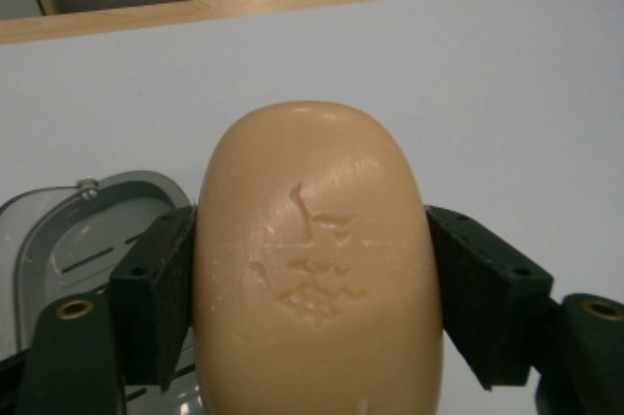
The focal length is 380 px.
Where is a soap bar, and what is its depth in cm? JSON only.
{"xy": [319, 320], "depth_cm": 7.1}
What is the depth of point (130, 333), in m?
0.067
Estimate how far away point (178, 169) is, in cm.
25.2
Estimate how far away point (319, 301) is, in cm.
7.2
